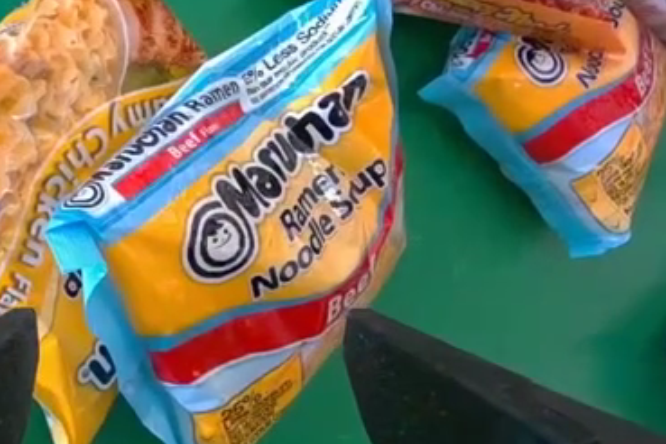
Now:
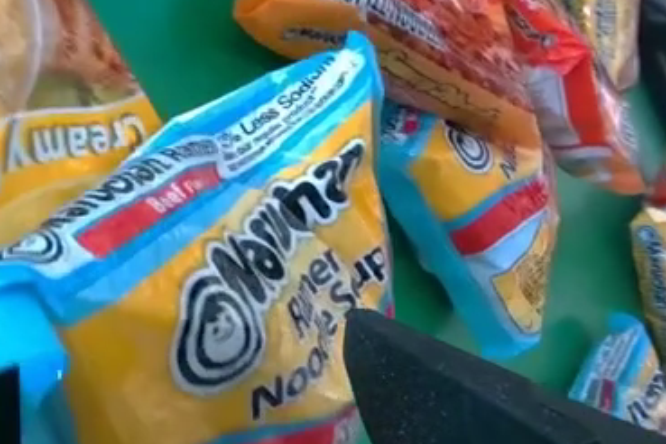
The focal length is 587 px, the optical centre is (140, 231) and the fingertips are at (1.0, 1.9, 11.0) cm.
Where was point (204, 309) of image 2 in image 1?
[206, 226]
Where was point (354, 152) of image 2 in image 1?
[356, 82]
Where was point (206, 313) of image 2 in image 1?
[207, 229]
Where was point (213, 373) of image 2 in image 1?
[217, 269]
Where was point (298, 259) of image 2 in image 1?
[301, 176]
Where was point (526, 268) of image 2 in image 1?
[609, 170]
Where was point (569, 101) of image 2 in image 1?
out of view
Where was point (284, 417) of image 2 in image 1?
[280, 296]
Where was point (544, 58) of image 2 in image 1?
out of view
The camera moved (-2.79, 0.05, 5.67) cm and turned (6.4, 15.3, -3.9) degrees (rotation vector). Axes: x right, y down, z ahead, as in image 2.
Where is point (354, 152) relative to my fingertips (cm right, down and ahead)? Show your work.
Match in image 1: (356, 82)
Lens distortion: small
With the camera's turn undone = (356, 82) rotated by (-6.4, -15.3, 3.9) degrees = (194, 166)
Disparity in x = 194 − 354 = -160 px
Pixels from centre = 194 − 140 = 54 px
Depth = (focal length × move right − pixels from centre × move ahead) ÷ disparity = (587 × (-2.79) − 54 × 5.67) ÷ (-160) = (-1637.73 − 306.18) ÷ (-160) = -1943.91 ÷ (-160) = 12.1 cm
Right of the camera = (x − centre x) × depth ÷ focal length = (354 − 140) × 12.1 ÷ 587 = 4.4 cm
Down from the camera = (y − centre y) × depth ÷ focal length = (152 − 231) × 12.1 ÷ 587 = -1.6 cm
Offset = (right, down, depth) − fingertips = (4.4, -1.6, 12.1) − (1.0, 1.9, 11.0) = (3.4, -3.5, 1.1) cm
Would the fingertips close on that exact spot? no
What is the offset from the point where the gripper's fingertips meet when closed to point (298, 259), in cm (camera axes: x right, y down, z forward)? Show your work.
Match in image 1: (301, 176)
Lens distortion: small
With the camera's turn undone = (301, 176) rotated by (-6.4, -15.3, 3.9) degrees = (141, 248)
Disparity in x = 141 − 298 = -157 px
Pixels from centre = 141 − 140 = 1 px
Depth = (focal length × move right − pixels from centre × move ahead) ÷ disparity = (587 × (-2.79) − 1 × 5.67) ÷ (-157) = (-1637.73 − 5.67) ÷ (-157) = -1643.4 ÷ (-157) = 10.5 cm
Right of the camera = (x − centre x) × depth ÷ focal length = (298 − 140) × 10.5 ÷ 587 = 2.8 cm
Down from the camera = (y − centre y) × depth ÷ focal length = (259 − 231) × 10.5 ÷ 587 = 0.5 cm
Offset = (right, down, depth) − fingertips = (2.8, 0.5, 10.5) − (1.0, 1.9, 11.0) = (1.8, -1.4, -0.5) cm
Would the fingertips close on that exact spot? maybe
